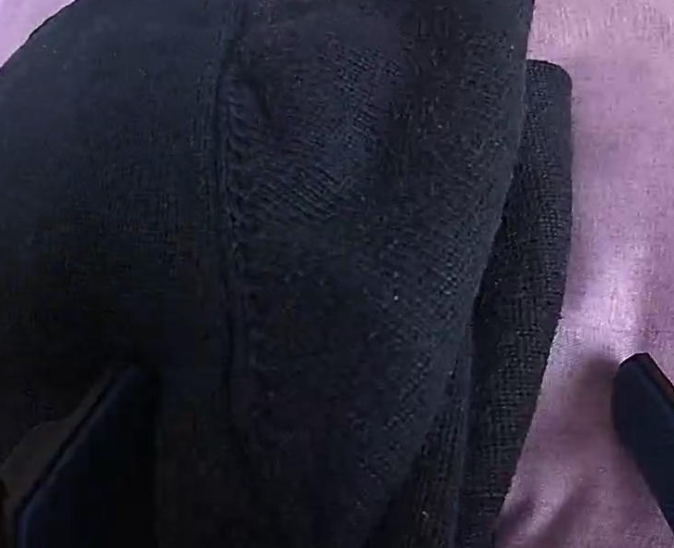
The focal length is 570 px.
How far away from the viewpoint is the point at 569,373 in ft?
0.354

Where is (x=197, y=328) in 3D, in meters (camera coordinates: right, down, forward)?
(-0.024, 0.010, 0.095)

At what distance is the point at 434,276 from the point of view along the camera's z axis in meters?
0.088

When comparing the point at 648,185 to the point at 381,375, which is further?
the point at 648,185

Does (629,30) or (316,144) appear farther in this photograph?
(629,30)

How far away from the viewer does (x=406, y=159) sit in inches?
3.74

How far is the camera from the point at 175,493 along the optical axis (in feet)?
0.289

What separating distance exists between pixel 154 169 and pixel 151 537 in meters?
0.068

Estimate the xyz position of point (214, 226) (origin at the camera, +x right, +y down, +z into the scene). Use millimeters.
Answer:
(-21, -8, 96)

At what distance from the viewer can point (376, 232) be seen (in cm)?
9.0

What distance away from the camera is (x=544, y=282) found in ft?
0.353

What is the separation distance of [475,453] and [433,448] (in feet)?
0.055

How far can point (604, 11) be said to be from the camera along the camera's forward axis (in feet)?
0.432

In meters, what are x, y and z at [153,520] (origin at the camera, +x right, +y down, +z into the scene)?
(-0.033, 0.044, 0.090)

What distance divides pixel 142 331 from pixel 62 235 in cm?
2.9

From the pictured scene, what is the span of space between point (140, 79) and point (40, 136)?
3.0 cm

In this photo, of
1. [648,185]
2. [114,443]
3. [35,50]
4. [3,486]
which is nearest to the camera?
[3,486]

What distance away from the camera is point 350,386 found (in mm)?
83

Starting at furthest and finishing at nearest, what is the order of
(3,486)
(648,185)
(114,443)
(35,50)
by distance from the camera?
1. (35,50)
2. (648,185)
3. (114,443)
4. (3,486)

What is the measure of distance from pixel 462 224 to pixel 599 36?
8.3cm

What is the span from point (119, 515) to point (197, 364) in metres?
0.031

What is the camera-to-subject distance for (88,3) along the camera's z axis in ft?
0.474

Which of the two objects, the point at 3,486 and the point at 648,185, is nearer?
the point at 3,486
